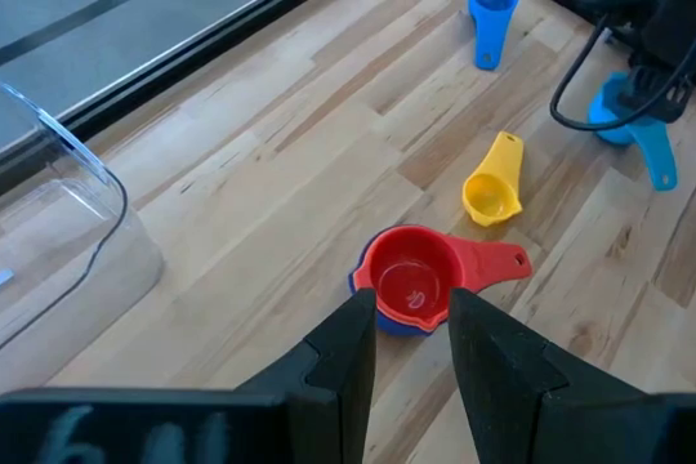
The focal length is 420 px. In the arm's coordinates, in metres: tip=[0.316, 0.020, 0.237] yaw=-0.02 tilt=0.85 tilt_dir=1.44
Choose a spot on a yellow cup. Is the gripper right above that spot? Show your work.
Yellow cup: pixel (490, 186)
Where the gripper would land: (355, 408)
Error right in the image ≈ 0.125 m
Error up in the image ≈ 0.205 m
Image right, in the arm's axes = (cos(yaw), sin(yaw)) = (cos(-0.02), sin(-0.02)) = (1.000, -0.020)
Image up, in the arm's axes = (-sin(yaw), cos(yaw)) = (0.020, 1.000)
Move = error right * image right + error up * image up = 0.125 * (1.000, -0.020) + 0.205 * (0.020, 1.000) = (0.129, 0.202) m
Target = tip + move = (0.316, 0.020) + (0.129, 0.202) = (0.445, 0.222) m
Length of the move = sqrt(0.129^2 + 0.202^2) = 0.240 m
Lined up (within 0.02 m)? 0.240 >= 0.02, so no
